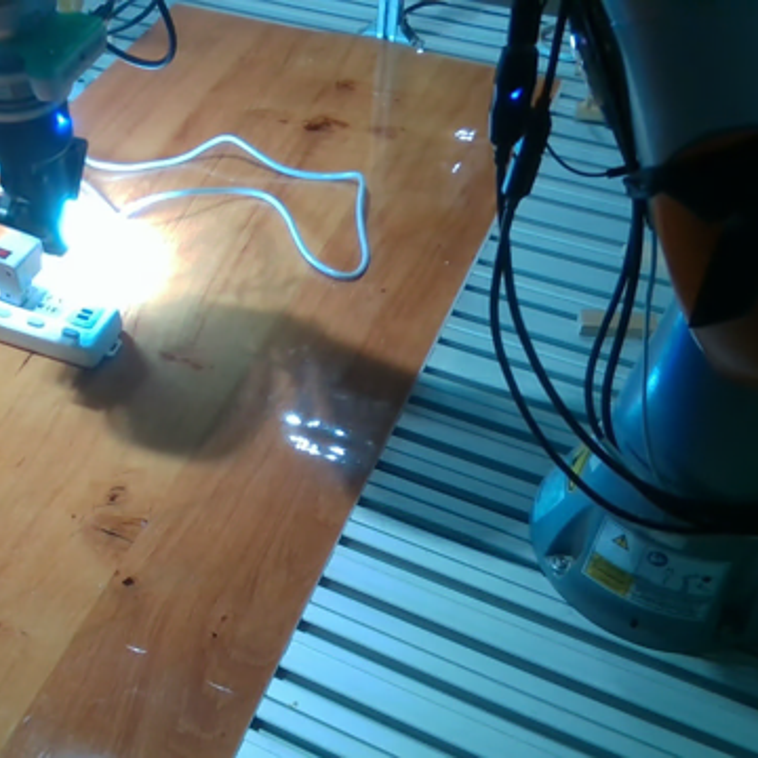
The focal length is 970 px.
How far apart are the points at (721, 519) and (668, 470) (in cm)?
4.8
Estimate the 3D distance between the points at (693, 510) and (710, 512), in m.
0.01
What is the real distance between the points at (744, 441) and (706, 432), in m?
0.02
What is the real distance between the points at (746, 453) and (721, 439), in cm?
1.8
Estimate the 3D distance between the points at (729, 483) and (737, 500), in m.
0.01
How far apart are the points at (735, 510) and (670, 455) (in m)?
0.06
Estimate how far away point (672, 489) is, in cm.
66.9
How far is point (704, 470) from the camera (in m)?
0.65
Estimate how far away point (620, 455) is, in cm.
69.8
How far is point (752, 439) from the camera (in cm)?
64.8
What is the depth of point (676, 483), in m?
0.67
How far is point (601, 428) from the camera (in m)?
0.72
